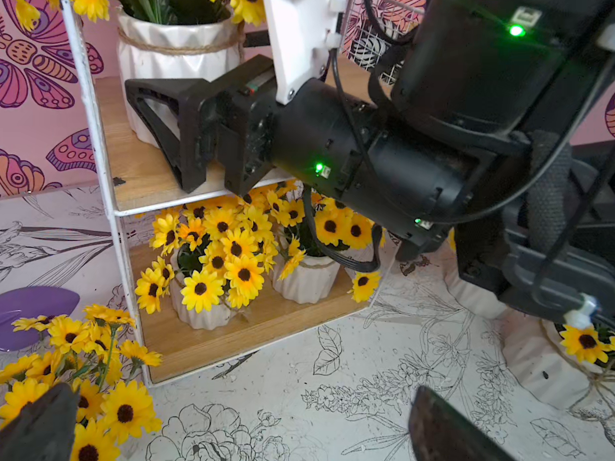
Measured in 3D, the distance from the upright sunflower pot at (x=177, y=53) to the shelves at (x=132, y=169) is 8 centimetres.
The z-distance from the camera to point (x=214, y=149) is 19 centimetres.
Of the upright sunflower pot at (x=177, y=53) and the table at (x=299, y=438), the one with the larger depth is the table.
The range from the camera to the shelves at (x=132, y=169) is 21 centimetres.
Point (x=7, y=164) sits 47 centimetres from the camera.
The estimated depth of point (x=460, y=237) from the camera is 20 centimetres.
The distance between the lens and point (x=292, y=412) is 38 centimetres.
